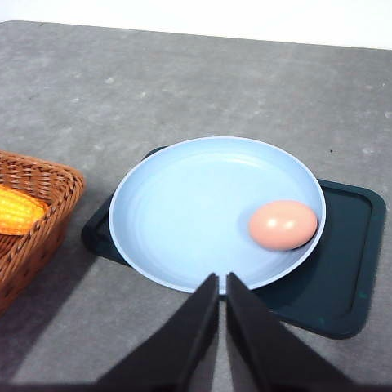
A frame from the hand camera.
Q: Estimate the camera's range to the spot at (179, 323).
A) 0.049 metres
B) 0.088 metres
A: B
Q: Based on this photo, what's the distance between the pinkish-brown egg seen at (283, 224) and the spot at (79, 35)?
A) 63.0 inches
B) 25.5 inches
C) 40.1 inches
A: B
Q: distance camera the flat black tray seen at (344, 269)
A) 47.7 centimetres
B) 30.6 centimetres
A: B
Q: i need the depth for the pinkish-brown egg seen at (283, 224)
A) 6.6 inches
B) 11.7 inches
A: B
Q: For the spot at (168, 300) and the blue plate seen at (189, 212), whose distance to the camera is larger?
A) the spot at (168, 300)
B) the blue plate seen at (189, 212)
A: B
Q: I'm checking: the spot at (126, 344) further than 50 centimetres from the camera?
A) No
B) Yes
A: A
